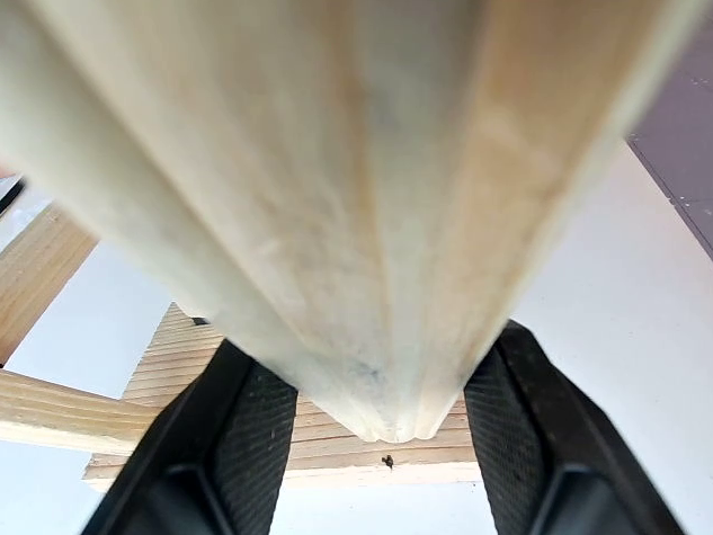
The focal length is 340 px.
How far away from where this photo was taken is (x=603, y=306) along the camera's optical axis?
0.217 m

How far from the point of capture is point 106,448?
0.494ft

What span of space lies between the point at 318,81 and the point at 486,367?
0.059 metres

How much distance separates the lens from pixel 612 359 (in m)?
0.192

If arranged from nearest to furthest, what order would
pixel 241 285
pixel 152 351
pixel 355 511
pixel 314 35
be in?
pixel 314 35
pixel 241 285
pixel 355 511
pixel 152 351

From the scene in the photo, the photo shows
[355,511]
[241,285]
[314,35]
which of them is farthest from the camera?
[355,511]

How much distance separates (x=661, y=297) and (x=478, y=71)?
25.8 centimetres

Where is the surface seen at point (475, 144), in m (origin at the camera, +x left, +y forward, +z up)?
(-0.013, 0.038, 0.014)

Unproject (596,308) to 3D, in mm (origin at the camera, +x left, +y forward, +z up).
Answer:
(-157, 218, -27)

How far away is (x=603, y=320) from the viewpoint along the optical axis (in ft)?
0.692

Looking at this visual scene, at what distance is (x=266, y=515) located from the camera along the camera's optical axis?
0.219 feet

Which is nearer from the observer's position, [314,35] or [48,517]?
[314,35]

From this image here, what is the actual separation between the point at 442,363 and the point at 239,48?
2.26 inches

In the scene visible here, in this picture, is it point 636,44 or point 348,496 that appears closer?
point 636,44

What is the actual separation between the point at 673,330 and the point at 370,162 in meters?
0.248

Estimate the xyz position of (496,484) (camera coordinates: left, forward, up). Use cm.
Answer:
(-2.8, 6.6, -4.4)

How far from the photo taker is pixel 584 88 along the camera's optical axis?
0.117ft

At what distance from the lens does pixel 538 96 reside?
0.036 m

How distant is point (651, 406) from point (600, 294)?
0.078 m

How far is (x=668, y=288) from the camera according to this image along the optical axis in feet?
0.703

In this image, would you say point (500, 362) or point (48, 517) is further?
point (48, 517)

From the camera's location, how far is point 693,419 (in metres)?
0.160
